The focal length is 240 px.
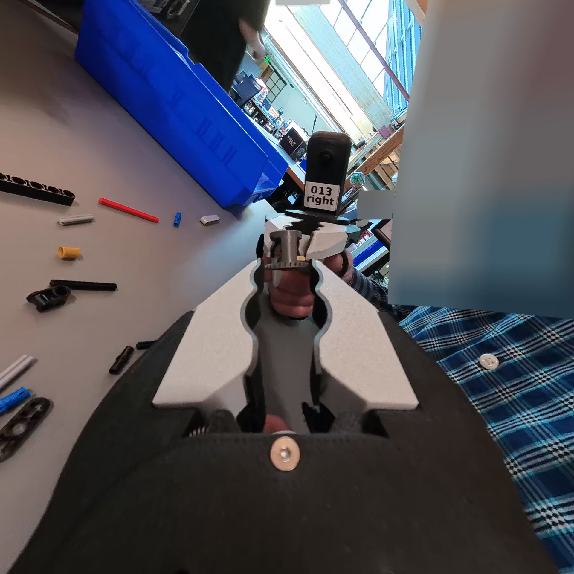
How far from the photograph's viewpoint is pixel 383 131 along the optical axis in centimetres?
484.7

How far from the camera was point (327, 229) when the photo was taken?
0.19 meters

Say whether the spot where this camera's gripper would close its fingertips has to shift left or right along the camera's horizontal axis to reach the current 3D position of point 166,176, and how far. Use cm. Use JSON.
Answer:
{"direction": "left", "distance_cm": 15.3}

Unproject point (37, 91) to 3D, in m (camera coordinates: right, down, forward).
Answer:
(-0.229, -0.180, 0.222)

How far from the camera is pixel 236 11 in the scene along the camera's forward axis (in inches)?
37.52

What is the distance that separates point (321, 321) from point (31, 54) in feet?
1.34

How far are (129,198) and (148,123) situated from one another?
0.19 metres

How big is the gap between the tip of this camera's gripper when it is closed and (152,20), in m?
0.49

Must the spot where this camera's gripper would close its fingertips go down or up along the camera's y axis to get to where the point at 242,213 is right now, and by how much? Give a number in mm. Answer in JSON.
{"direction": "up", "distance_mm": 113}

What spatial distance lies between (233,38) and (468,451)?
1489 mm

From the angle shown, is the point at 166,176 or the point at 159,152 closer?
the point at 166,176

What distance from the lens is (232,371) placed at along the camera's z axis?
0.07 metres

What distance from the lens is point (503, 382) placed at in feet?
0.60

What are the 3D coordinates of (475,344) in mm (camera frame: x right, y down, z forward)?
(159, 48, 203)

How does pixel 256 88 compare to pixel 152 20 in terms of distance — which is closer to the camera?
pixel 152 20

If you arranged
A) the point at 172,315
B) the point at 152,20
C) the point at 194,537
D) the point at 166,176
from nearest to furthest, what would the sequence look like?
the point at 194,537, the point at 172,315, the point at 166,176, the point at 152,20

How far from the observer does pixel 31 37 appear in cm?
27.1

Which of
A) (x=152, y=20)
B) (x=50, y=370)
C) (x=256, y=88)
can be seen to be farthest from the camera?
(x=256, y=88)

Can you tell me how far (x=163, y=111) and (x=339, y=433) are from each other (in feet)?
1.38

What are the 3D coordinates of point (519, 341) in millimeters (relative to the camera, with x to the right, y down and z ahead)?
(175, 41, 182)

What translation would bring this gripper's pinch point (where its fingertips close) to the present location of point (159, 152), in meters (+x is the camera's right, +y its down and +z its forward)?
(-0.175, -0.171, 0.180)

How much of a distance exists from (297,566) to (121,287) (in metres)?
0.17

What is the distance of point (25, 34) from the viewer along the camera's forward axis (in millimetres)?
267

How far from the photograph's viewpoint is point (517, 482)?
14.2 centimetres

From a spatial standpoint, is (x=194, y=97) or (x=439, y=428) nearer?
(x=439, y=428)

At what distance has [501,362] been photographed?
0.18m

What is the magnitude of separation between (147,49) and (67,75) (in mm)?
96
